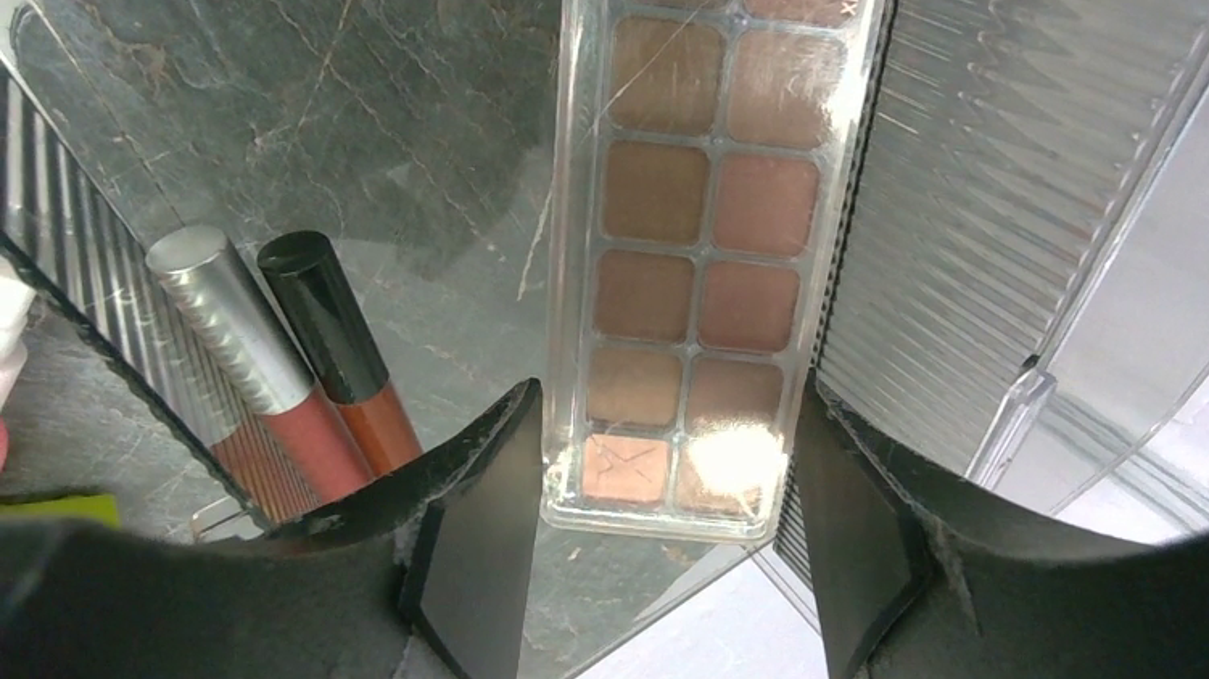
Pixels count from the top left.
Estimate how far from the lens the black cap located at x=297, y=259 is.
~13.2 centimeters
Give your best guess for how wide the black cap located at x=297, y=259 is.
~1.3 centimeters
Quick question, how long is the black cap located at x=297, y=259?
~4.0 centimeters
